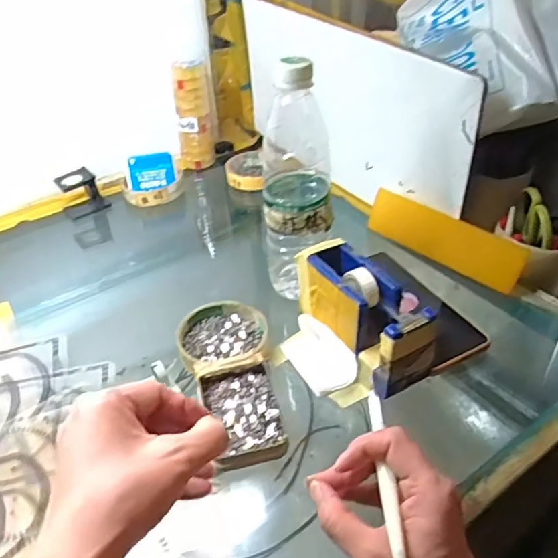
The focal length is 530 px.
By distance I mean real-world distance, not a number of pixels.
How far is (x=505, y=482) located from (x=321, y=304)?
20.0cm

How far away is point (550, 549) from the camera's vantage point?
1.037 m

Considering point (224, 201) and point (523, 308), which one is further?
point (224, 201)

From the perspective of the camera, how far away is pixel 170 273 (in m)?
0.900

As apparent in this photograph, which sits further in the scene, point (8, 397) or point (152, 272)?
point (152, 272)

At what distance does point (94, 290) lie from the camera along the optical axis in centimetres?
85.7

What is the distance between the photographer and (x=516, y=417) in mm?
627

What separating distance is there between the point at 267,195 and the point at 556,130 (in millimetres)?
328

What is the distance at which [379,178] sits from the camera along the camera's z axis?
0.660 meters

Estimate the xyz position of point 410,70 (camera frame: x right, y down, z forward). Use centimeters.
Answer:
(13.8, -21.8, 56.2)

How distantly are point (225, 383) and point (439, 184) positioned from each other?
0.319 metres

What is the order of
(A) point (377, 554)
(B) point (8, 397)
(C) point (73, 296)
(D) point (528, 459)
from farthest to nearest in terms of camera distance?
1. (C) point (73, 296)
2. (B) point (8, 397)
3. (D) point (528, 459)
4. (A) point (377, 554)

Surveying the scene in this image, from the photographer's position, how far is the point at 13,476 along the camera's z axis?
1.263 ft

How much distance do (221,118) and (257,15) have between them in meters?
0.177

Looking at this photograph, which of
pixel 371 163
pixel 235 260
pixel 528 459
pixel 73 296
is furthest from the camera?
pixel 235 260

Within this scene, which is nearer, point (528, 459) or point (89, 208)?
point (528, 459)

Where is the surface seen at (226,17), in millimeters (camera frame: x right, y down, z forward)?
(-78, -387, 798)

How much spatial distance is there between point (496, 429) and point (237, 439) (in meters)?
0.357

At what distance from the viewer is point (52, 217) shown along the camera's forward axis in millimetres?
724

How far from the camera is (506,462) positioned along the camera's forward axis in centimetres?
39.8

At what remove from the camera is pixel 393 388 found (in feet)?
1.388

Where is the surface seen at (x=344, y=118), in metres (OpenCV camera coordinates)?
(0.083, -0.204, 0.681)

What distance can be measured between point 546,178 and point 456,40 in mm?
184
